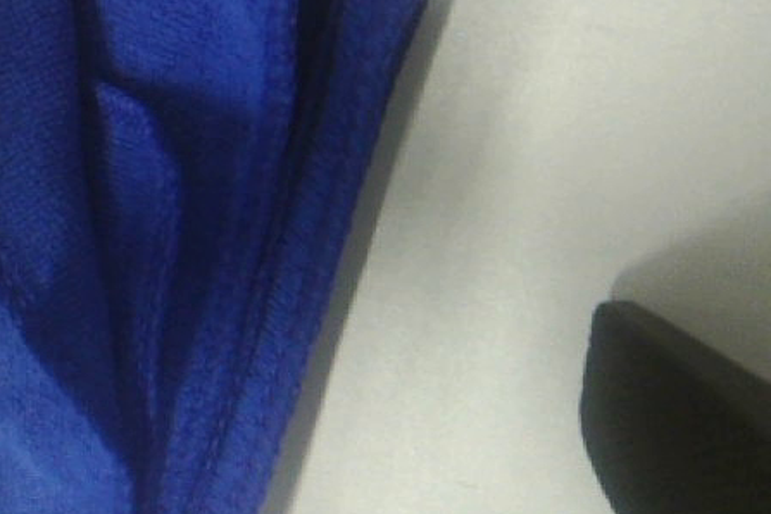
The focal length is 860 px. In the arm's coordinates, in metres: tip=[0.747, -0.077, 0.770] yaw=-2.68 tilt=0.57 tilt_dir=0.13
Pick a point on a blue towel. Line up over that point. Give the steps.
Blue towel: at (57, 83)
Spot straight below the gripper: (370, 301)
Gap right in the image ≈ -0.049 m
Gap up in the image ≈ 0.036 m
Image right, in the arm's axes = (cos(yaw), sin(yaw)) = (cos(-2.68), sin(-2.68)) = (-0.895, -0.445)
Image up, in the arm's axes = (-sin(yaw), cos(yaw)) = (0.445, -0.895)
Move = gap right × image right + gap up × image up = -0.049 × (-0.895, -0.445) + 0.036 × (0.445, -0.895) = (0.060, -0.010) m
Target = tip + move = (0.747, -0.077) + (0.060, -0.010) = (0.807, -0.087) m
Distance to move = √(0.060² + (-0.010)²) = 0.061 m
Lined up before moving (within 0.02 m)? 0.061 ≥ 0.02, so no
